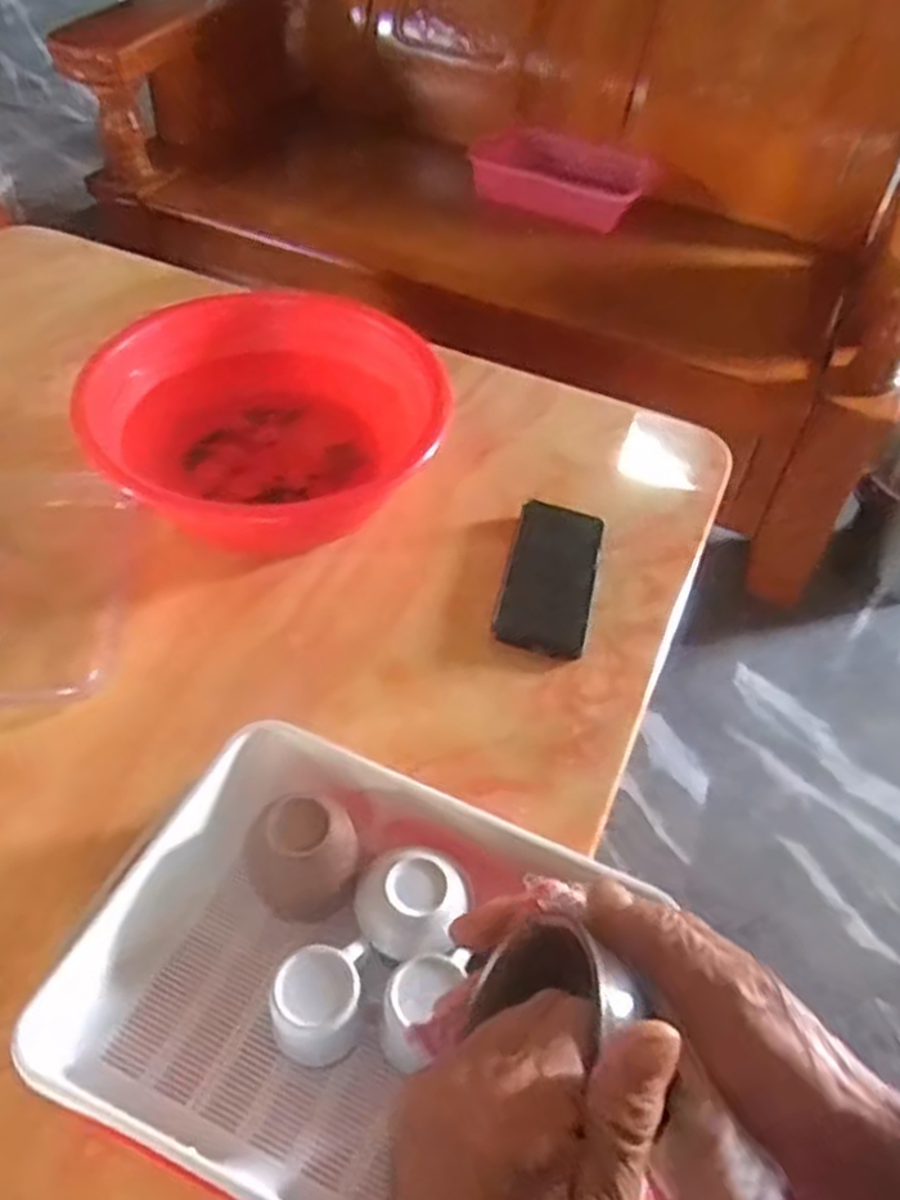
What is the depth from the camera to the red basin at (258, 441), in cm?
79.5
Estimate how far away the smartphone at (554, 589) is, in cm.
78.0
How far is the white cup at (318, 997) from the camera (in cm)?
52.0
